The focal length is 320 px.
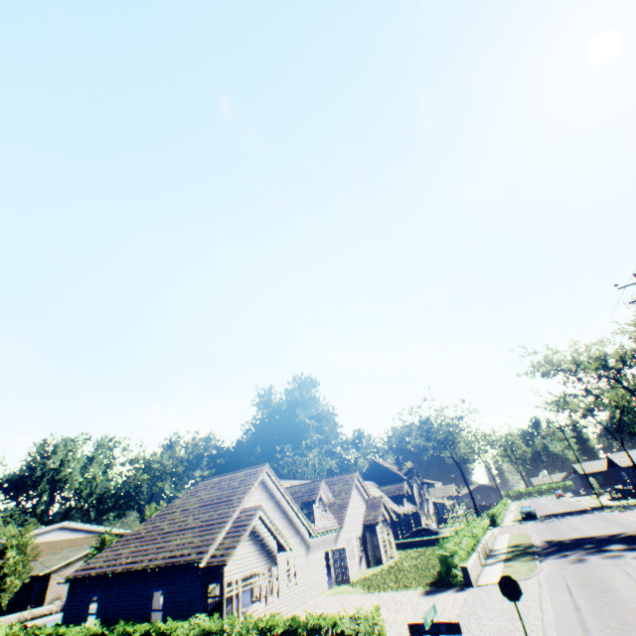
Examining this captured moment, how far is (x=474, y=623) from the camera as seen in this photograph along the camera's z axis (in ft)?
40.7

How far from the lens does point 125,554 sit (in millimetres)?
17969

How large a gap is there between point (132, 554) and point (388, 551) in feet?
81.9

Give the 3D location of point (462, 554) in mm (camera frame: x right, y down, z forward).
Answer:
(8966, 14635, 19719)

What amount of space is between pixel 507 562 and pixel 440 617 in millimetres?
10726

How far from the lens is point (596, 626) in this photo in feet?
34.6

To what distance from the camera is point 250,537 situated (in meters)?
16.7

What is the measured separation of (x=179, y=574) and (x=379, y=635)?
1060 centimetres

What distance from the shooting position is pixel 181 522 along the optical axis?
61.1ft

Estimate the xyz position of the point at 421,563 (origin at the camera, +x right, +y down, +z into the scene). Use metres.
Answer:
(8.30, 19.66, 25.42)

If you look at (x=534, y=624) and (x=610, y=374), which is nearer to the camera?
(x=534, y=624)

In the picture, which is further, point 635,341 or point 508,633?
point 635,341

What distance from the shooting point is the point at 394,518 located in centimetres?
3338

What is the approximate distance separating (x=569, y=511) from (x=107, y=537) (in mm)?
61838

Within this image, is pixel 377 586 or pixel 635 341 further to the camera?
pixel 635 341

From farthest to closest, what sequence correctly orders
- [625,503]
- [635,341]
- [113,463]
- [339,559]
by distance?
[113,463] → [625,503] → [635,341] → [339,559]

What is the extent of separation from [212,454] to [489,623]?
76.2 m

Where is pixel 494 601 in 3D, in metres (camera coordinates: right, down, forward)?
(7.95, 12.78, 14.33)

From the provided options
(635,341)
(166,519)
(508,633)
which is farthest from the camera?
(635,341)

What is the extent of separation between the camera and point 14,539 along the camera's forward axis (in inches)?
1145

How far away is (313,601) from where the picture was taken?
1983 cm

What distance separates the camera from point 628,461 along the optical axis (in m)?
54.5

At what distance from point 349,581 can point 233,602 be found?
849cm
